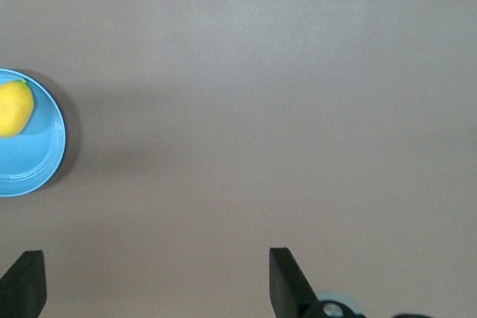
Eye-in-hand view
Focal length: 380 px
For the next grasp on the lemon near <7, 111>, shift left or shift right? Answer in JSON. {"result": "left"}
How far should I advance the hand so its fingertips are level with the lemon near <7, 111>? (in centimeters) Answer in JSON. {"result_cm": 37.5}
